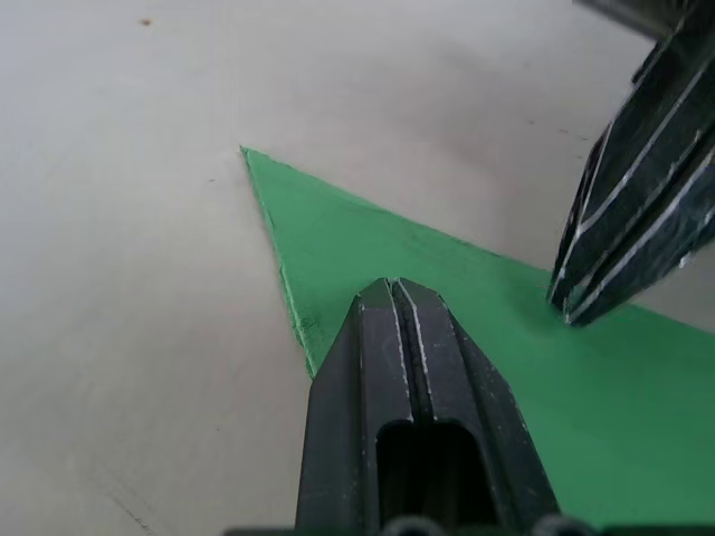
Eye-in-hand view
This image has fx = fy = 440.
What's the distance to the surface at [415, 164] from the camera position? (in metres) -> 0.139
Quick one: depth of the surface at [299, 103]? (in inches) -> 6.0
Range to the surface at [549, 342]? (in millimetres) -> 100
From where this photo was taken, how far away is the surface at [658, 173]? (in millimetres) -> 83
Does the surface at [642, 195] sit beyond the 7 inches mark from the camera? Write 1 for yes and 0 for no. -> 0
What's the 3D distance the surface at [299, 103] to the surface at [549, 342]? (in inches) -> 4.3
